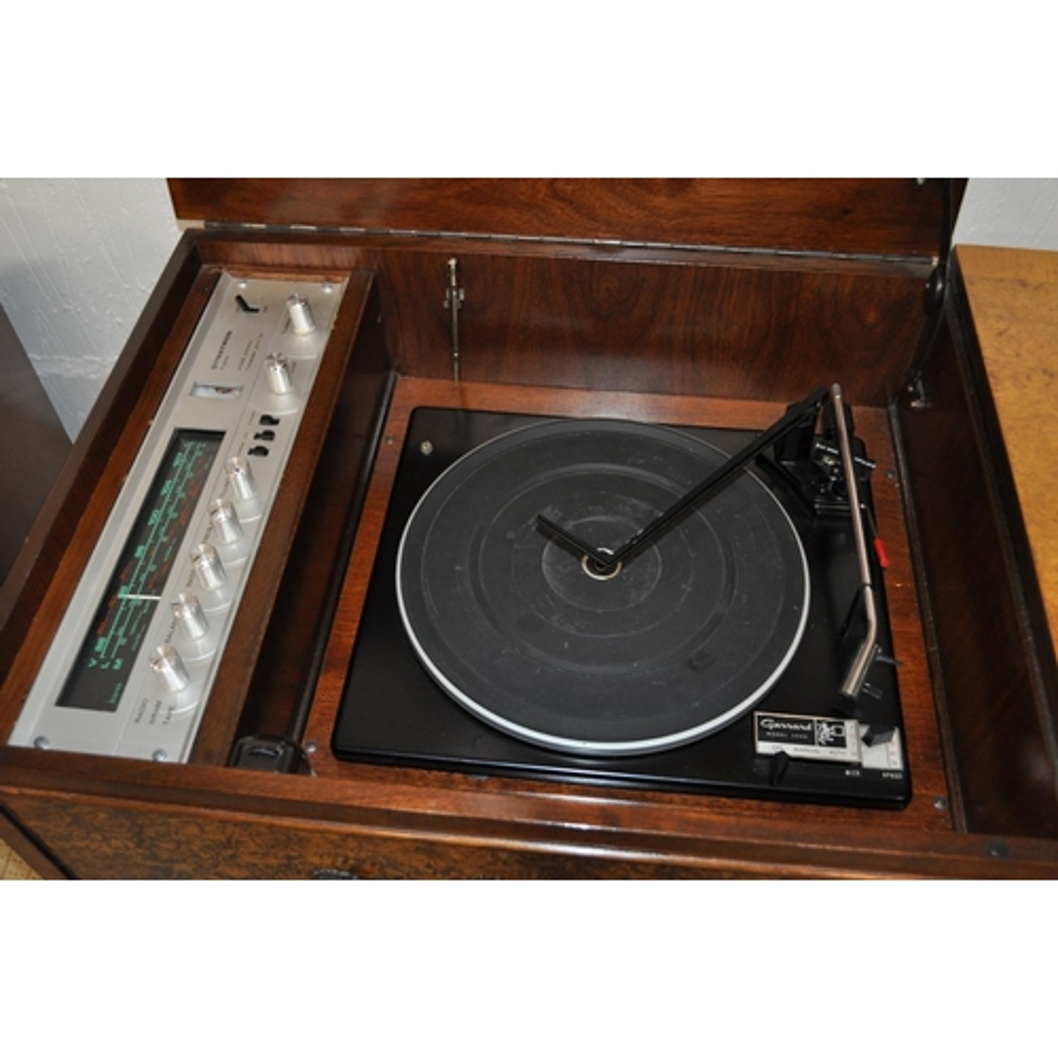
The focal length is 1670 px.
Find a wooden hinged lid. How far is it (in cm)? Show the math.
Position in the image: (602, 210)
Opposite edges: (176, 197), (944, 216)
Size in the image = √((944 − 176)² + (216 − 197)²) = 768 px
Physical size ≈ 56.0 cm
Depth = focal length × physical size ÷ size in the image = 1670 × 56.0 ÷ 768 = 121.8 cm
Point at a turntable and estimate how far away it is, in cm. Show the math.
Position in the image: (635, 612)
Opposite edges: (373, 587), (885, 633)
Size in the image = √((885 − 373)² + (633 − 587)²) = 514 px
Physical size ≈ 34.0 cm
Depth = focal length × physical size ÷ size in the image = 1670 × 34.0 ÷ 514 = 110.5 cm
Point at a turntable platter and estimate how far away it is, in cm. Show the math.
Position in the image: (591, 621)
Opposite edges: (400, 561), (803, 616)
Size in the image = √((803 − 400)² + (616 − 561)²) = 407 px
Physical size ≈ 27.0 cm
Depth = focal length × physical size ÷ size in the image = 1670 × 27.0 ÷ 407 = 110.8 cm
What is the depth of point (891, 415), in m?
1.263
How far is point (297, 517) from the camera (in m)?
1.086
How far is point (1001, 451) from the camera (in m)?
1.071
